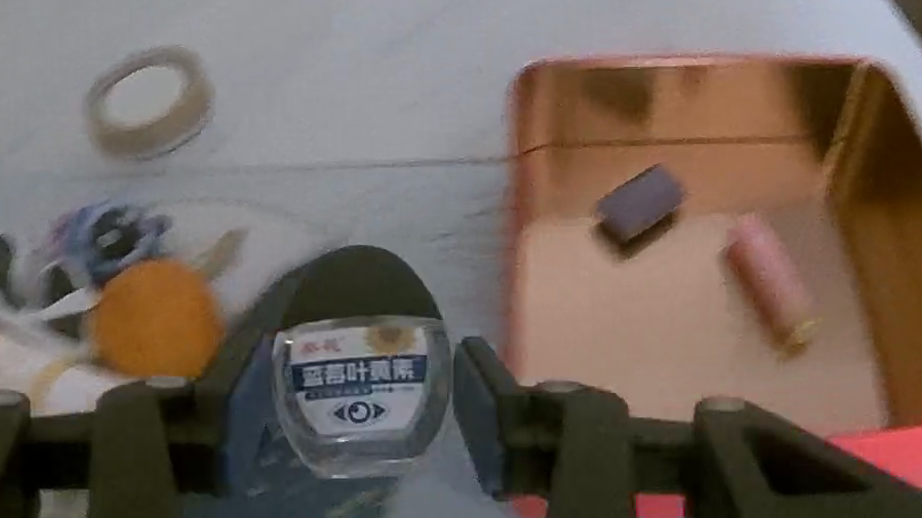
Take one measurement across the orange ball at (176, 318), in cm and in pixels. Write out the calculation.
Actual size ≈ 5.3 cm
Edges: (92, 317), (223, 319)
Apparent size = √((223 − 92)² + (319 − 317)²) = 131 px
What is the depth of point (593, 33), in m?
0.431
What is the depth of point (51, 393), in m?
0.266
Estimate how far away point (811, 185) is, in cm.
32.7
